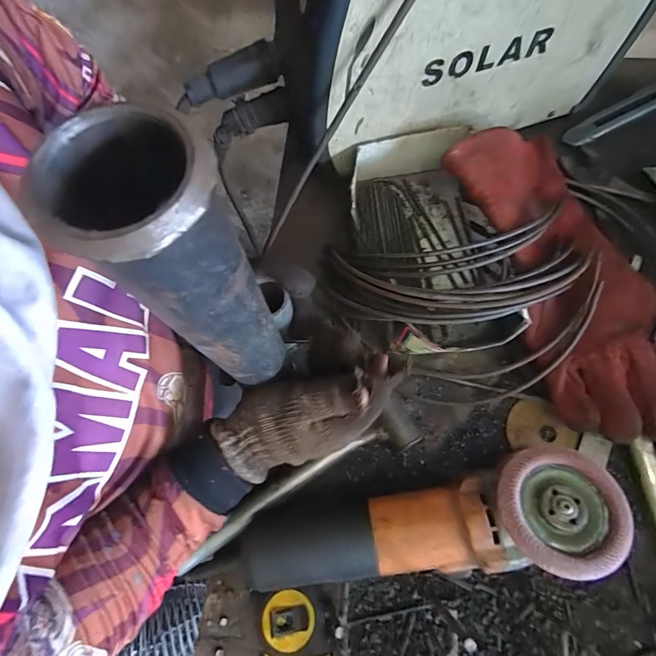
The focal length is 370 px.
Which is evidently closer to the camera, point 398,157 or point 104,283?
point 104,283

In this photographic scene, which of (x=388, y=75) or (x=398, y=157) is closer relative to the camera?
(x=388, y=75)

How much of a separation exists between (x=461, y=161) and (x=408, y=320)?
6.62 inches

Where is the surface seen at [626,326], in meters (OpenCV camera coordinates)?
(0.276, 0.000, 0.337)

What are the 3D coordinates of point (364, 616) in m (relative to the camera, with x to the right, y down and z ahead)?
(0.032, 0.250, 0.309)

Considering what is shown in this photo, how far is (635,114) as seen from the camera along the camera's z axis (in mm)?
446

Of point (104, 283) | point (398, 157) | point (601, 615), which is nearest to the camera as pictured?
point (104, 283)

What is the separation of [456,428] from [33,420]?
0.335m

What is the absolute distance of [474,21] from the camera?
31.7 cm

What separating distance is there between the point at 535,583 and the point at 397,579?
0.393 ft

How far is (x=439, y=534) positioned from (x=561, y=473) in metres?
0.099

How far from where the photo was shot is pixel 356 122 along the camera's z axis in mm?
376

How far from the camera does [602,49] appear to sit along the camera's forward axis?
0.380 metres

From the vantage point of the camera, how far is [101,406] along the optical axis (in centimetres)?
27.1

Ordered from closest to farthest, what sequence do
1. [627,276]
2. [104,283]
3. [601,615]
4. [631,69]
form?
[104,283] → [601,615] → [627,276] → [631,69]

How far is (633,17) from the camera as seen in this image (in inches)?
14.04

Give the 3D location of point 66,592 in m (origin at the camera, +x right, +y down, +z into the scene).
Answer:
(-0.170, 0.173, 0.236)

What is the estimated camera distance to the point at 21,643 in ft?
0.658

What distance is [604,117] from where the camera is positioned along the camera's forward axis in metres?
0.444

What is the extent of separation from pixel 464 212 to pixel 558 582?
0.379 m

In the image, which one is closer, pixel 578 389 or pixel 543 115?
pixel 578 389

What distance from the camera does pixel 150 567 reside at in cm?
25.9

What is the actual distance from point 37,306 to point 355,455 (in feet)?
0.924
